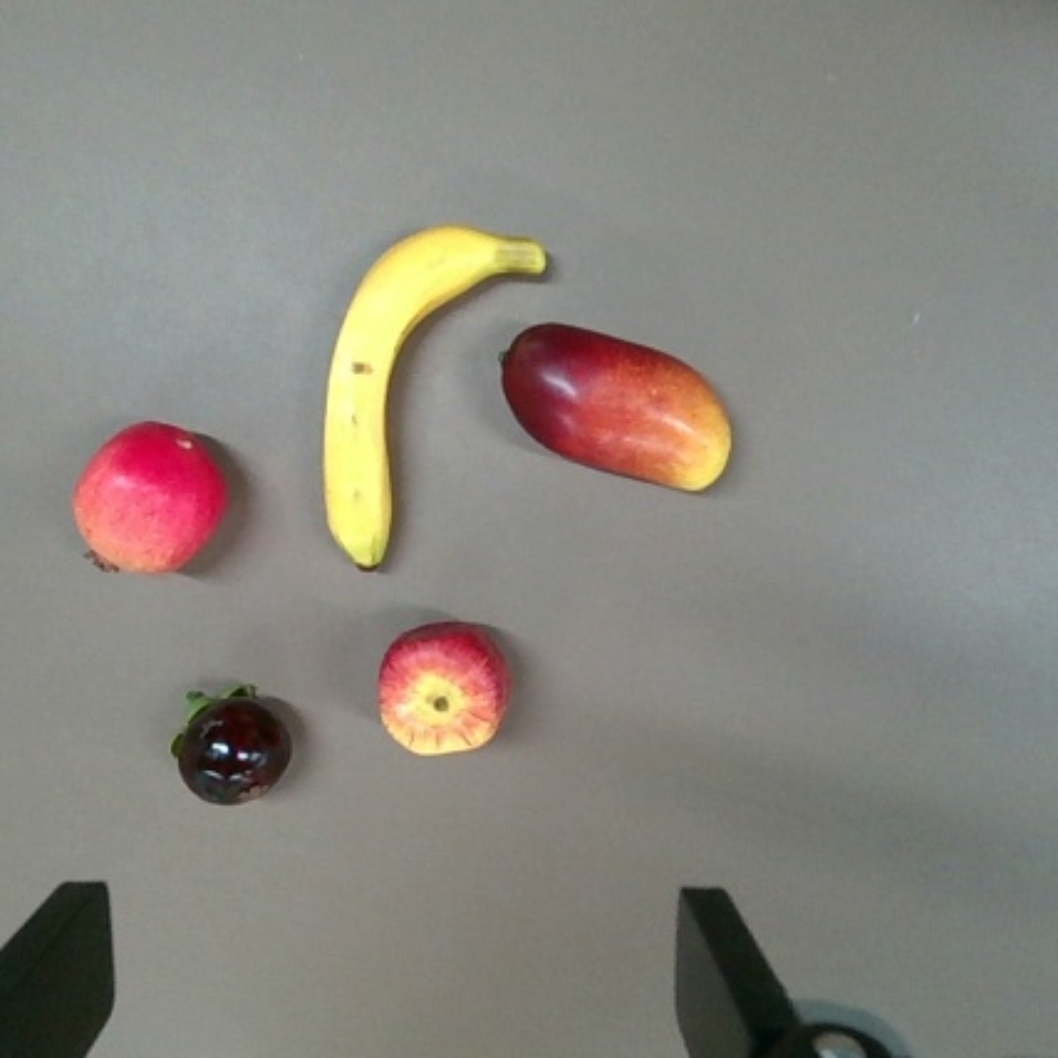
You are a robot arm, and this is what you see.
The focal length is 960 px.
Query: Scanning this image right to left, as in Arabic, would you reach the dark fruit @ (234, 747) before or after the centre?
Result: after
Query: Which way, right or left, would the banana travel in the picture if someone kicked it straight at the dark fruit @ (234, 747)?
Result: left
